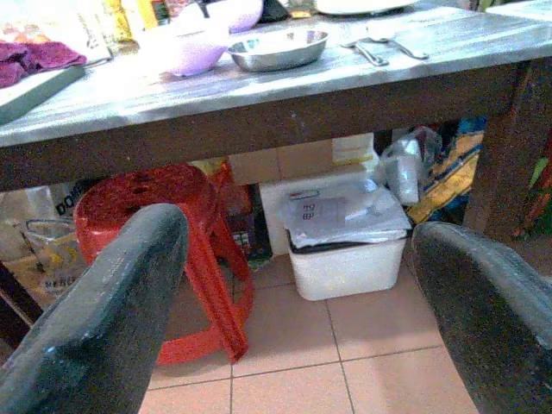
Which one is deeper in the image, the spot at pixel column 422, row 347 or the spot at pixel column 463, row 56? spot at pixel column 422, row 347
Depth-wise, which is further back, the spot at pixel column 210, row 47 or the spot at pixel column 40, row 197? spot at pixel column 40, row 197
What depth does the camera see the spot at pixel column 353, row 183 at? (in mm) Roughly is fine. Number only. 1069
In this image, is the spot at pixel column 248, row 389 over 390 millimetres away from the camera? Yes.
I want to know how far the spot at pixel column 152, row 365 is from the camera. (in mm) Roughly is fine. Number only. 79
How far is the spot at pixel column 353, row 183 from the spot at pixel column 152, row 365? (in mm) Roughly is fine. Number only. 1027
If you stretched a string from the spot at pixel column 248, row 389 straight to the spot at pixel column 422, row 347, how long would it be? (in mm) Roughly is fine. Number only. 452
